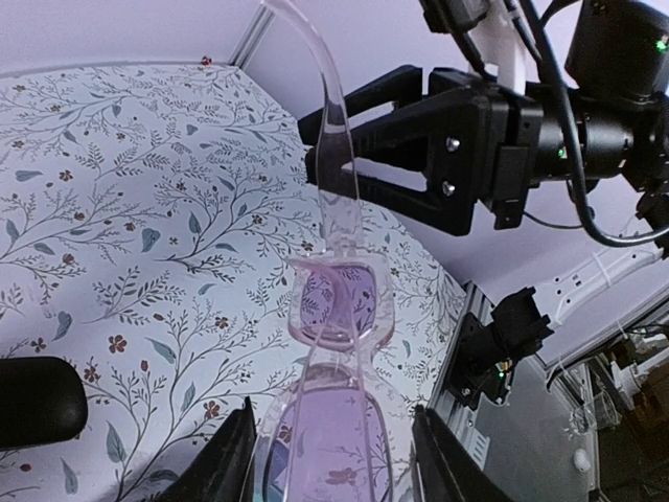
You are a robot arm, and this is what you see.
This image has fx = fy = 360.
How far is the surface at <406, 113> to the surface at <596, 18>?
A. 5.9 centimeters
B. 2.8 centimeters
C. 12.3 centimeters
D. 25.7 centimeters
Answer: C.
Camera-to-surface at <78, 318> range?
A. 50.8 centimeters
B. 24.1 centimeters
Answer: B.
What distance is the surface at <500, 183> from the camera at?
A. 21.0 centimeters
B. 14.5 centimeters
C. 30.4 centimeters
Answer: B.
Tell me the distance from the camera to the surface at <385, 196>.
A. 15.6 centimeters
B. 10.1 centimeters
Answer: A.
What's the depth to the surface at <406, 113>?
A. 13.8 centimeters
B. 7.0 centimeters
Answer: A.
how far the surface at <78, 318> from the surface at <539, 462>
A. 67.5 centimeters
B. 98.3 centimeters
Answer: A.
